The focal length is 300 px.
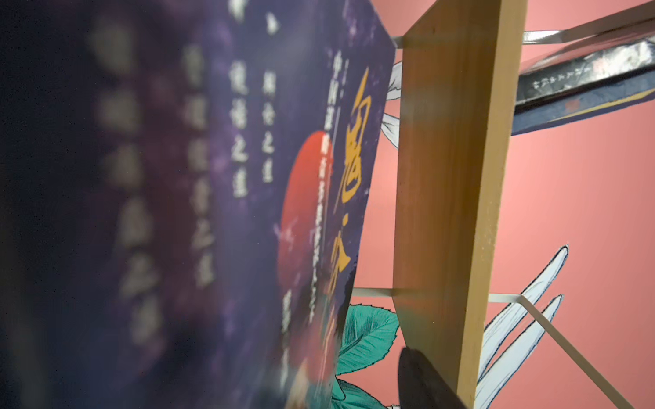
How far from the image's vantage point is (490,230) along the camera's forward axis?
0.155m

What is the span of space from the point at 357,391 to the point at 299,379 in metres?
0.668

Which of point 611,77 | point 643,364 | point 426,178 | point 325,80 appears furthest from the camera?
point 643,364

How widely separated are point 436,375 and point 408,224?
0.722 feet

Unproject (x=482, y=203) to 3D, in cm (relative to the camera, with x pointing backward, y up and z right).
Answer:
(-15.2, 0.1, 7.7)

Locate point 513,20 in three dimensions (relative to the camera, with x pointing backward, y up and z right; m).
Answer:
(-0.129, 0.074, 0.079)

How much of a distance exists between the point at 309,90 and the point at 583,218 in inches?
26.01

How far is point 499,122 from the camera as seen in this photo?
0.460 ft

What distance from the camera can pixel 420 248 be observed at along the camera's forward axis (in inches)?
10.11

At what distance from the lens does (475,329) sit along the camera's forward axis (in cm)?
17.3

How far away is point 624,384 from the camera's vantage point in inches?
25.70

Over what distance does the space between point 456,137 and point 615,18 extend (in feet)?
0.694

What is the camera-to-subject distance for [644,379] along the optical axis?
2.127ft

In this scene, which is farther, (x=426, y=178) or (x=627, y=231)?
(x=627, y=231)

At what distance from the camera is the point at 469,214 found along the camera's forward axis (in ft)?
0.538

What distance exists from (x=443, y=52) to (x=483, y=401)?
0.717 m

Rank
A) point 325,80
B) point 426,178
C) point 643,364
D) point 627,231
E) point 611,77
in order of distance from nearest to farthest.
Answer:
1. point 325,80
2. point 611,77
3. point 426,178
4. point 627,231
5. point 643,364

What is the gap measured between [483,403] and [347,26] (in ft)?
2.632

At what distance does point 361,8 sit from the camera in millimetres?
76

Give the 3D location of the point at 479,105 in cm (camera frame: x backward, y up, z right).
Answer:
(-14.9, 4.6, 7.5)

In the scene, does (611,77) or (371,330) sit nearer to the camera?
(611,77)

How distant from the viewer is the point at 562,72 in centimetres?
14.6
